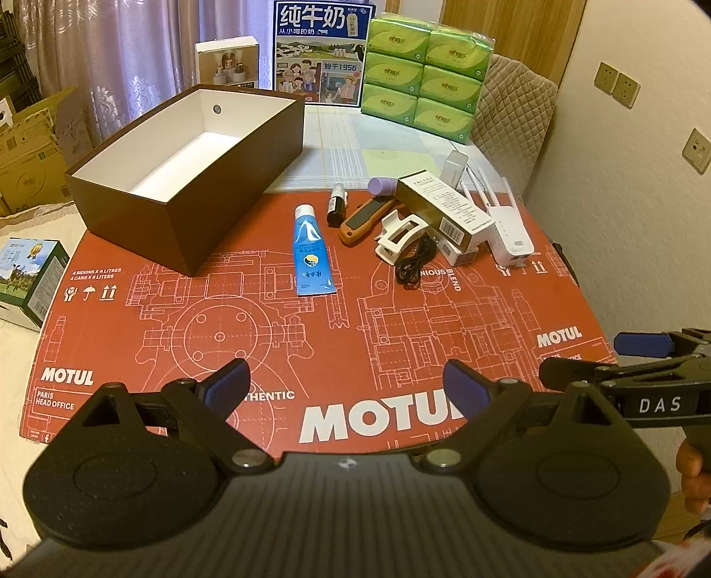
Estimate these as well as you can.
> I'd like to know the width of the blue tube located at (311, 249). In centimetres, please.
4.3
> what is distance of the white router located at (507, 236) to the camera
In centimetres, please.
43.5
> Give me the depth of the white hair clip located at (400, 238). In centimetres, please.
44.9
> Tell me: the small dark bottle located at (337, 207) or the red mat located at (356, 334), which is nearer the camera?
red mat
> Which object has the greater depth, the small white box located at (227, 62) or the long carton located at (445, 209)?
small white box
